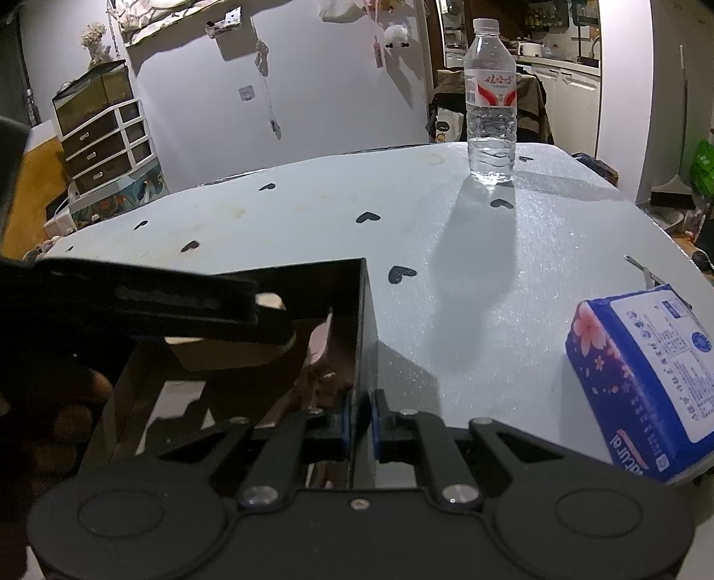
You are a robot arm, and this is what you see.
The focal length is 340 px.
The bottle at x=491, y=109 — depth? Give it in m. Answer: It's roughly 0.356 m from the lens.
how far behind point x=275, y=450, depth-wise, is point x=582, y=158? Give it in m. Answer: That's about 1.405 m.
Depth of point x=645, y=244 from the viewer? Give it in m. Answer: I'd estimate 0.277 m.
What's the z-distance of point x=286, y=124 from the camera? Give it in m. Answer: 1.188 m, roughly.
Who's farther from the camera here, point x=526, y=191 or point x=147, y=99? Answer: Point x=147, y=99 is more distant.
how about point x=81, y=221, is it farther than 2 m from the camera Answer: no
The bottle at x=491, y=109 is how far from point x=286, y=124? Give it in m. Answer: approx 1.024 m
